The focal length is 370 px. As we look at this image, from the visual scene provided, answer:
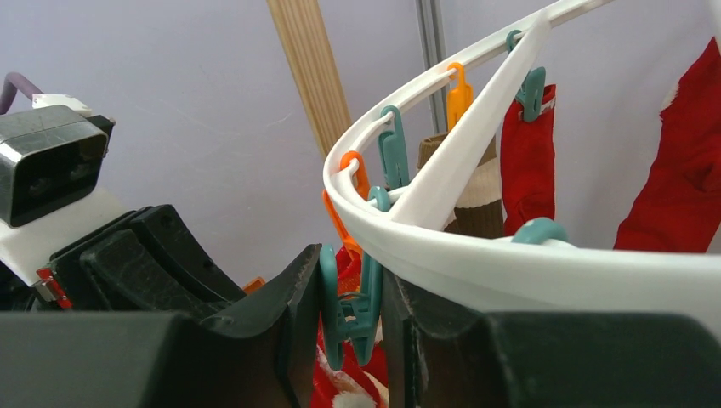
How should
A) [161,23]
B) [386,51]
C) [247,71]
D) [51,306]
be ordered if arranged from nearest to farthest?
[51,306] → [161,23] → [247,71] → [386,51]

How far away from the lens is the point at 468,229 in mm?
202

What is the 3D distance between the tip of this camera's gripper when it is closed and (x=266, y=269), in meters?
0.64

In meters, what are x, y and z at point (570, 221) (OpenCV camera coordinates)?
(0.333, 0.020, 0.568)

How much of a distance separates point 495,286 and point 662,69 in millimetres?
431

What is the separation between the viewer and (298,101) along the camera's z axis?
0.62 meters

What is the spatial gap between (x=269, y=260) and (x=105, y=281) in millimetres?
598

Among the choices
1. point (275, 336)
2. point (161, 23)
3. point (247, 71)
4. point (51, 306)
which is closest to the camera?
point (275, 336)

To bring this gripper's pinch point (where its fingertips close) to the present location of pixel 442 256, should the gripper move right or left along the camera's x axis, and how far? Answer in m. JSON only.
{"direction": "right", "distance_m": 0.024}

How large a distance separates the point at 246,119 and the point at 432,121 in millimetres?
366

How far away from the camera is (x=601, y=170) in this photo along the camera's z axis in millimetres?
481

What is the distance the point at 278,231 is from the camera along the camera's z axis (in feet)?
2.38

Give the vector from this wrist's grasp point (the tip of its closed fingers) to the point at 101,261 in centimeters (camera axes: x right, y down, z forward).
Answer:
(-10.5, 0.4, 0.5)

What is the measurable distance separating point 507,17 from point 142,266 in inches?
21.23

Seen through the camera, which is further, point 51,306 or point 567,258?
point 51,306

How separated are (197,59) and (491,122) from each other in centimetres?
51.3

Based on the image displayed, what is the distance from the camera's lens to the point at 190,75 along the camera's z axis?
0.54 meters

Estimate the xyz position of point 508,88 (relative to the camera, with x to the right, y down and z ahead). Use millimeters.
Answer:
(71, -56, 171)

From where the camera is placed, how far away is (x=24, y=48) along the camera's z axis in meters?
0.46

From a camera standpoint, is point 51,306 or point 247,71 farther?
point 247,71

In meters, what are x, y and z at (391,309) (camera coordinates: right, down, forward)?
(0.009, 0.025, 0.091)

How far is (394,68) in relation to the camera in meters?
0.66

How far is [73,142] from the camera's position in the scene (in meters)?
0.15

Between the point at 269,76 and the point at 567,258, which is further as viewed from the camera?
the point at 269,76

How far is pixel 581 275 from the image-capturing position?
73 millimetres

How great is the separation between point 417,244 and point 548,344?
0.06m

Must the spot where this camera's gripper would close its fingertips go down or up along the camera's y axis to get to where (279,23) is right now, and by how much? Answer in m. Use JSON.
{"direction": "up", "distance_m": 0.196}
